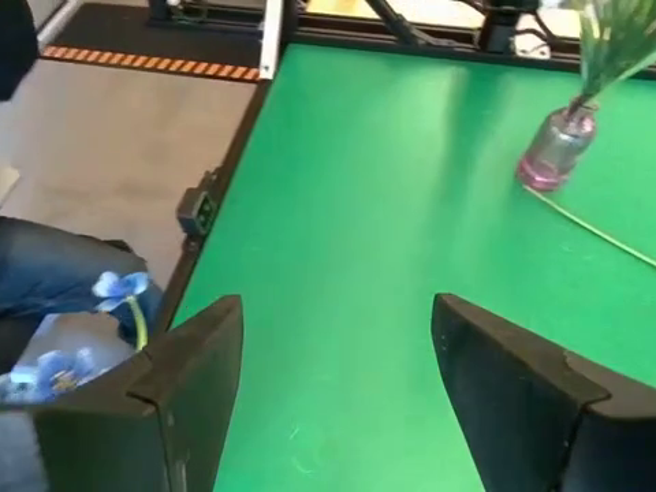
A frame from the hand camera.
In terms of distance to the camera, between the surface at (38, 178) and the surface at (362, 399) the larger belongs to the surface at (38, 178).
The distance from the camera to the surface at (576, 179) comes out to 64 cm.
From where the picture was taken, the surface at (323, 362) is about 49 cm away.
